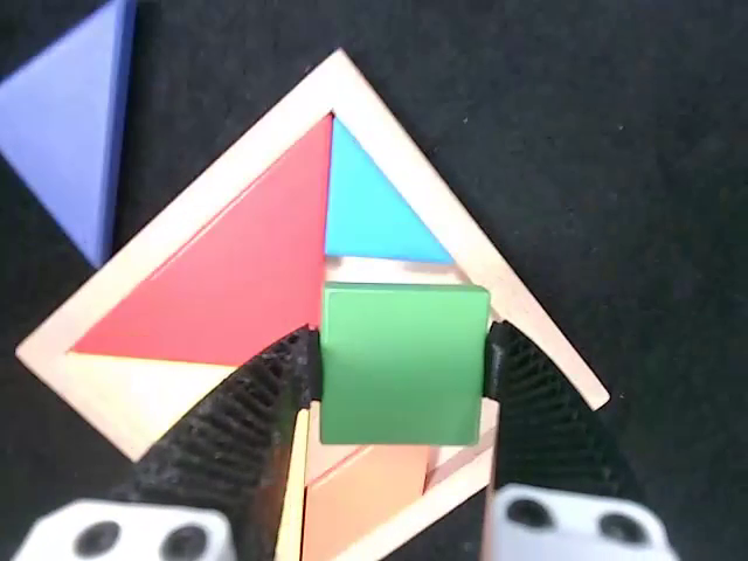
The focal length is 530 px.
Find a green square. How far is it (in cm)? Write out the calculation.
Position in the image: (401, 344)
Endpoints: (322, 363), (482, 366)
Apparent size = √((482 - 322)² + (366 - 363)²) = 160 px
Actual size ≈ 3.8 cm
Depth = focal length × actual size / apparent size = 530 × 3.8 / 160 = 12.6 cm
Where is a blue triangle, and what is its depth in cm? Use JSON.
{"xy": [63, 99], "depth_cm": 13.1}
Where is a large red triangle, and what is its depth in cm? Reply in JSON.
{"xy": [240, 285], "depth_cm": 14.8}
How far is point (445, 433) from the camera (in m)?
0.13
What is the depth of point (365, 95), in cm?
13.2
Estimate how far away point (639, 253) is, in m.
0.15
